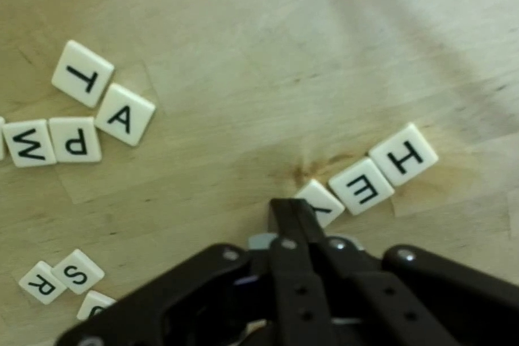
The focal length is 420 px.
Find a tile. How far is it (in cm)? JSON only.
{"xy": [360, 187], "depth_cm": 16.4}
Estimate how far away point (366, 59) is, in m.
0.146
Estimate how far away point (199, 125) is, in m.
0.163
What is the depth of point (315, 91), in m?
0.153
